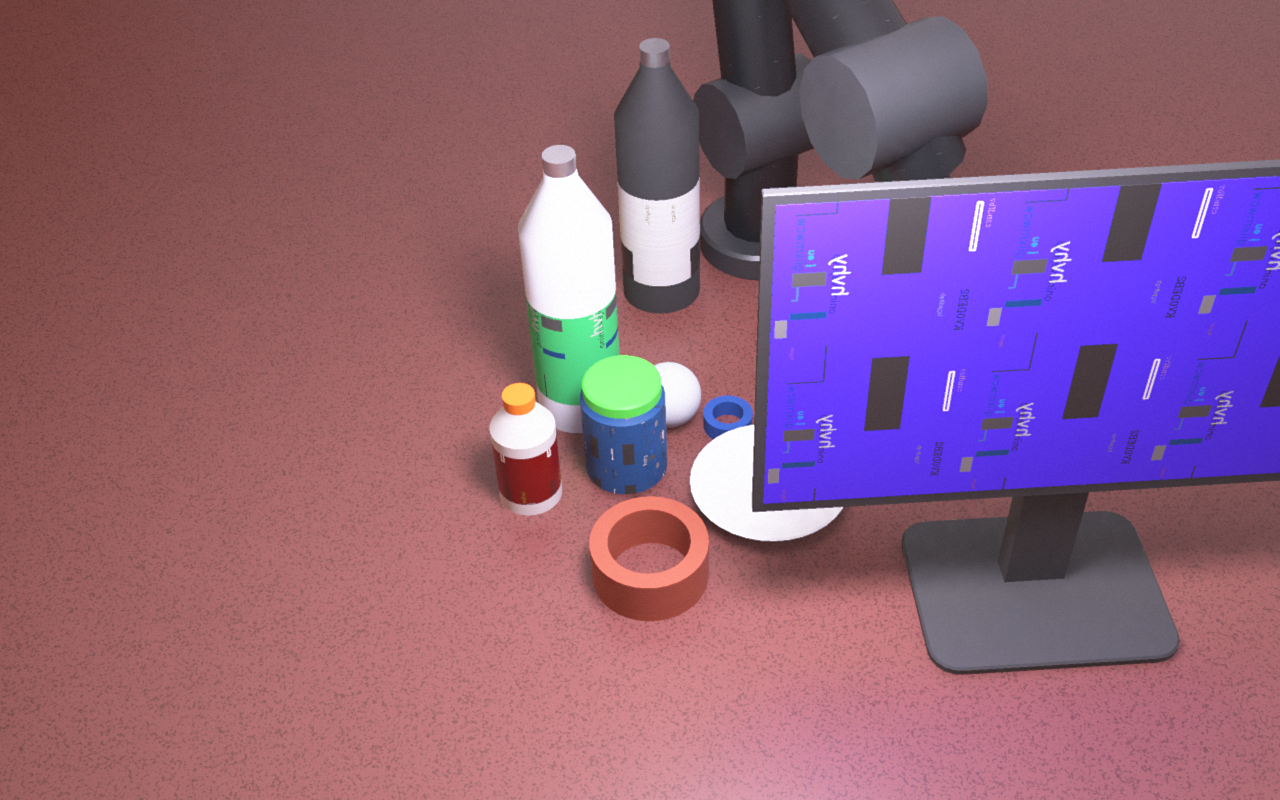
Question: Is the bottle located at column 658, row 186 at less than 8 ft from the camera?
Answer: Yes.

Question: Guess how far the jar located at column 624, row 424 is from the lens.
Answer: 4.2 ft.

Question: Which lies at a shorter distance from the camera: pixel column 591, row 324 or the monitor located at column 1021, row 383?
Answer: The monitor located at column 1021, row 383.

Question: Find which of pixel column 723, row 207 and pixel column 1094, row 643 lies farther from the camera.
Answer: Pixel column 723, row 207.

